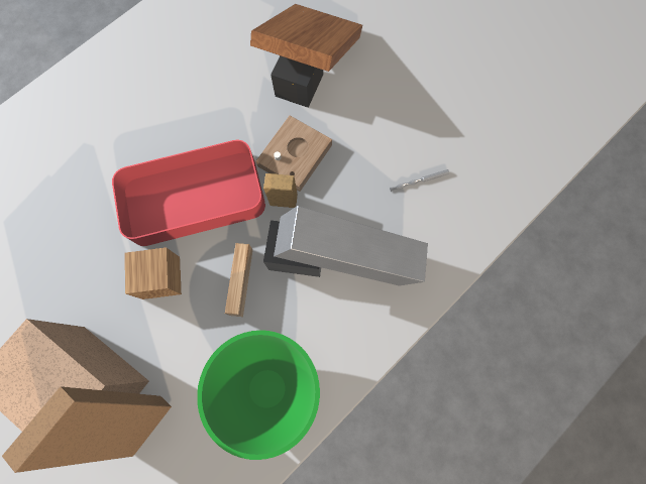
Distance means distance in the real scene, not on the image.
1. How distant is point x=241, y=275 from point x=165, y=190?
about 149 mm
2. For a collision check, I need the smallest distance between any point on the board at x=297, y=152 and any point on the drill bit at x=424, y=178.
about 86 mm
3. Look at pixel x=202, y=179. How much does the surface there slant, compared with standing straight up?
about 90 degrees
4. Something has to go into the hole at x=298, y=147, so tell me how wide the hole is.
about 26 mm
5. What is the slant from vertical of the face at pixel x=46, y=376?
about 90 degrees
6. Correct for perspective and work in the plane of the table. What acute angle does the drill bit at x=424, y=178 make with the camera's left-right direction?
about 18 degrees
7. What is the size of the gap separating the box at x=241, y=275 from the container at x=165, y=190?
about 31 mm
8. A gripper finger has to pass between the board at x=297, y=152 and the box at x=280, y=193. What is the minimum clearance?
about 4 mm
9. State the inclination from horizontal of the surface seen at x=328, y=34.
about 33 degrees
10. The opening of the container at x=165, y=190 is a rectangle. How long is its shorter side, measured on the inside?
about 83 mm
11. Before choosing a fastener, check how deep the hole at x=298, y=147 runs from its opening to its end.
about 6 mm
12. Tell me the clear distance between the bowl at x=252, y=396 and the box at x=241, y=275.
about 35 mm
